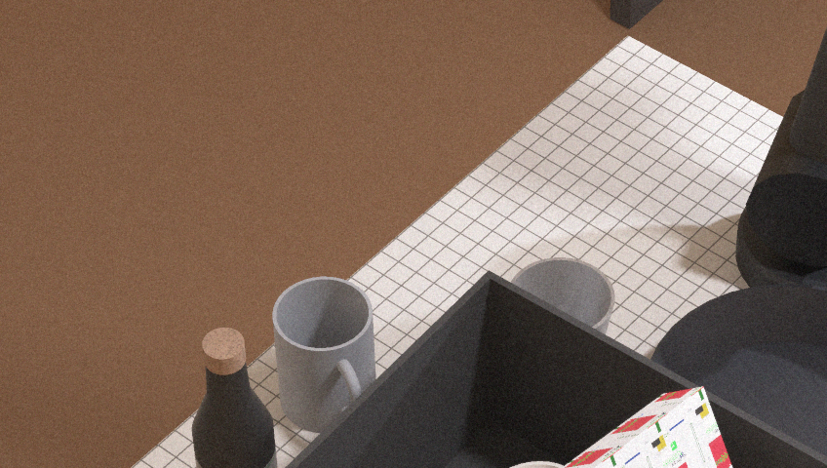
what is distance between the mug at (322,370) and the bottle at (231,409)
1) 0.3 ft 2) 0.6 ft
2)
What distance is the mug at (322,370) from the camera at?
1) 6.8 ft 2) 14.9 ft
1)
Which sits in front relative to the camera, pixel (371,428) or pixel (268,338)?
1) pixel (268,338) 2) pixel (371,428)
2)
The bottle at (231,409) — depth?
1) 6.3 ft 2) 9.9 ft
1)
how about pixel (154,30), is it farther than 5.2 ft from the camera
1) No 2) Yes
2)
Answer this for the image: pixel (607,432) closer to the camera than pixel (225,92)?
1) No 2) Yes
2)
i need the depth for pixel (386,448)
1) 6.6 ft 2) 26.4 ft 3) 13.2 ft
1)
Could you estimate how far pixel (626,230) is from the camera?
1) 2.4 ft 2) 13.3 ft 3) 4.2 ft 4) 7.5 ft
4)
